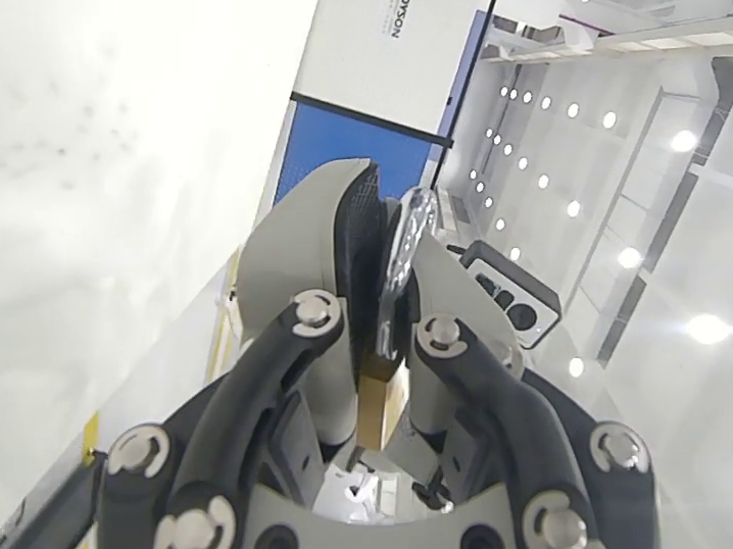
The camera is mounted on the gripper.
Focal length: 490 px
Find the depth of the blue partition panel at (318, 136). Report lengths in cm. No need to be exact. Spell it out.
two hundred ninety-six centimetres
